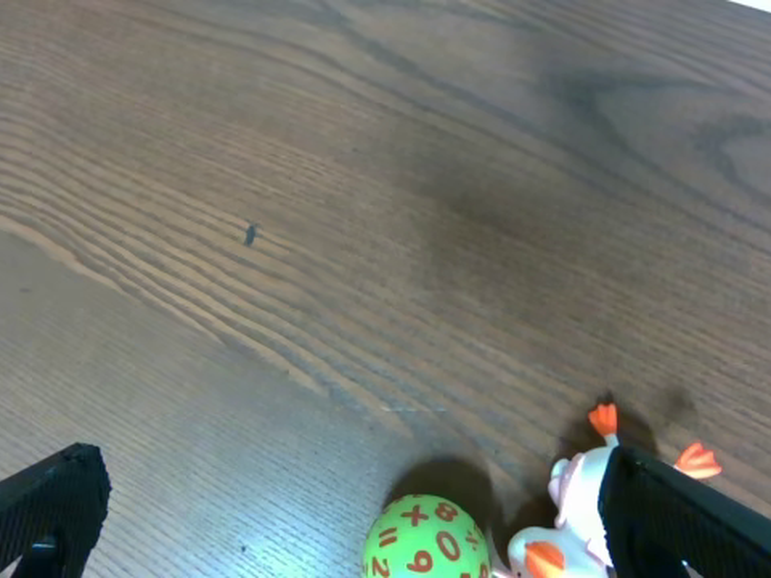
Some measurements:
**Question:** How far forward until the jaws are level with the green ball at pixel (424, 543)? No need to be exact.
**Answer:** 10 centimetres

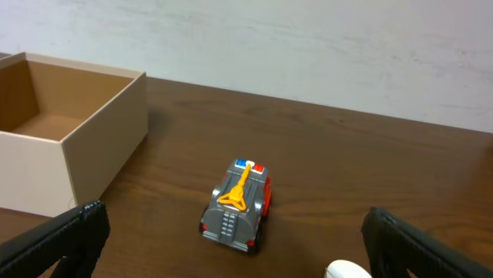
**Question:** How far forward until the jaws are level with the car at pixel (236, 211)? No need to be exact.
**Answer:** 11 centimetres

